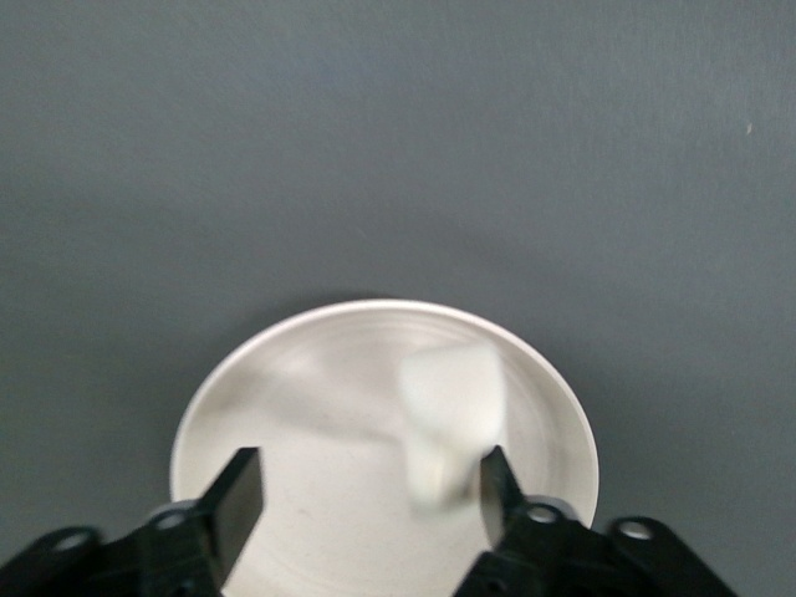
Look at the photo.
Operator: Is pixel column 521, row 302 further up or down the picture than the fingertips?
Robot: up
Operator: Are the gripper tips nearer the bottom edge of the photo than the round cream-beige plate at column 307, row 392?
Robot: yes
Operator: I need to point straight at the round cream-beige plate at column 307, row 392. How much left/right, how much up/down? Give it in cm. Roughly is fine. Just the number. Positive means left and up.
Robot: [+3, +1]
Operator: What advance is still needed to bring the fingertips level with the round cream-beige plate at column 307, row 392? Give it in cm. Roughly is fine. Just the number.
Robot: 6
